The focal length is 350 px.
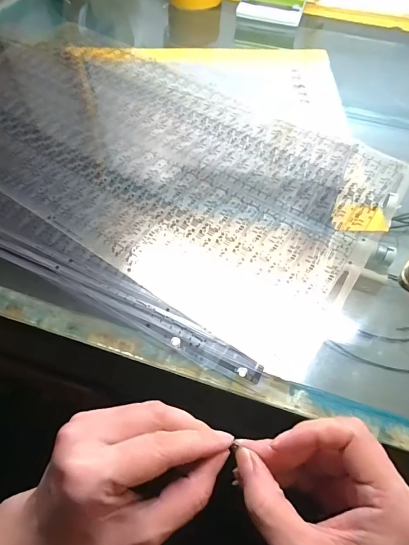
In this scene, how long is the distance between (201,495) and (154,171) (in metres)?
0.298

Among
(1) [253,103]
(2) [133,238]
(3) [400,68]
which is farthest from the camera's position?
(3) [400,68]

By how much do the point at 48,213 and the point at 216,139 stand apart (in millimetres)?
200

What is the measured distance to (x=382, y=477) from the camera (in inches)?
6.61

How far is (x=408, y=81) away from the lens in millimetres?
633

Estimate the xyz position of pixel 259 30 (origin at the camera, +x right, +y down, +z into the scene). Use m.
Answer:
(0.085, -0.390, 0.587)

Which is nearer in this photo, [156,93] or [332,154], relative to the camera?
[332,154]

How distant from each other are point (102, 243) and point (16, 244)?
7.7cm

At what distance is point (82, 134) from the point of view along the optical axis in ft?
1.305

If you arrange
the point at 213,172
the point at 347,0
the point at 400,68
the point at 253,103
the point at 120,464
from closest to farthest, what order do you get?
the point at 120,464 → the point at 213,172 → the point at 253,103 → the point at 400,68 → the point at 347,0

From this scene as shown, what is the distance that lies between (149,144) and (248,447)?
32.4 centimetres

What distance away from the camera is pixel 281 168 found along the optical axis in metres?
0.383

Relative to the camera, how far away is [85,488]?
0.151 meters

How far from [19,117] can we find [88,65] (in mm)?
134

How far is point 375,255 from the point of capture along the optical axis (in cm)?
47.3

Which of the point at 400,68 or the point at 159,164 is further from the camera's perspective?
the point at 400,68

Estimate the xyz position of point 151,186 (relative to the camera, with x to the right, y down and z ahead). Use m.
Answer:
(-0.056, -0.087, 0.360)

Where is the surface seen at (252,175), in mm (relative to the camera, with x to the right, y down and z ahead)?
(49, -102, 376)

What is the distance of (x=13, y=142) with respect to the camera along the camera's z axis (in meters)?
0.383

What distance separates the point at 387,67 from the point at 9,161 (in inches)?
24.69

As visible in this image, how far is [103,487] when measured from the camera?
153 mm

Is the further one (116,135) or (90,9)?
(90,9)

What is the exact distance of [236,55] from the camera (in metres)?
0.510
